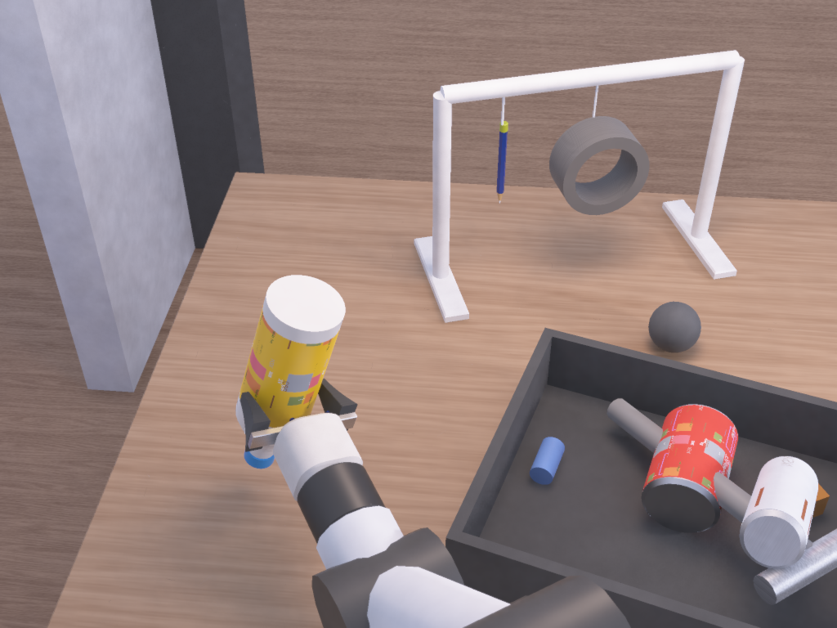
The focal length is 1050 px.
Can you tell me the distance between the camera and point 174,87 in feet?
7.108

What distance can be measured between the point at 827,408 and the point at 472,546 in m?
0.396

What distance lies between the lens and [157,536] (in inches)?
40.10

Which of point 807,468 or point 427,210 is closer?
point 807,468

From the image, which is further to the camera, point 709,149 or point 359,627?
point 709,149

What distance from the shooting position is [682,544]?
100.4 cm

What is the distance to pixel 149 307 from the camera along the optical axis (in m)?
2.150

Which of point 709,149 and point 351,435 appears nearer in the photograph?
point 351,435

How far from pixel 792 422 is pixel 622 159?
371mm

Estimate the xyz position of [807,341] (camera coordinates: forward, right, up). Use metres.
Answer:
(1.226, 0.455, -0.032)

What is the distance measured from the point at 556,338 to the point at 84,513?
1.093 meters

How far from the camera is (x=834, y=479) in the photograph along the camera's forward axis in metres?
1.064

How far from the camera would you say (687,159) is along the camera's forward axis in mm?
2723

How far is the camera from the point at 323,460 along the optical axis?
88.1cm

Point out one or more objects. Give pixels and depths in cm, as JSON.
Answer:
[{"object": "bottle", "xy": [290, 352], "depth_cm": 89.1}]

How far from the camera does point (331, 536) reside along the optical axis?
33.18 inches

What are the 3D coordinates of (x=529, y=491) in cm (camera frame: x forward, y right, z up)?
(105.5, 11.1, -17.8)

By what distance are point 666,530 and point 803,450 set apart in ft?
0.609
